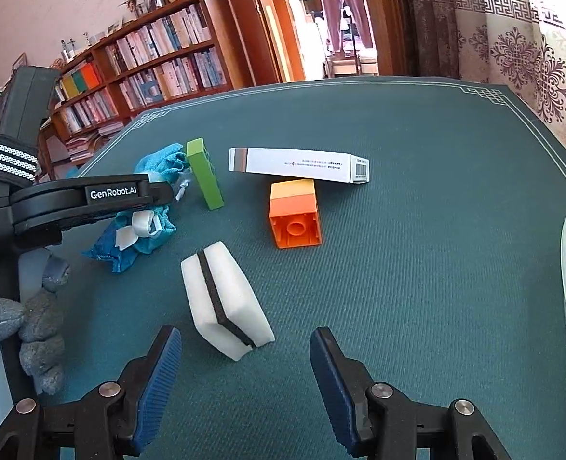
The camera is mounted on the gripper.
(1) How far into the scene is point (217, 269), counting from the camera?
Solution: About 5.9in
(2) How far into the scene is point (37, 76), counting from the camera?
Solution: About 4.1in
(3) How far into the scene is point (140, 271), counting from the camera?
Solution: About 8.8in
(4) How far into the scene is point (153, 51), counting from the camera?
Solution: About 50.4in
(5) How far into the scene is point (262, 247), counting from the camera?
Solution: About 8.6in
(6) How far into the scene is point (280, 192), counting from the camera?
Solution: About 8.2in
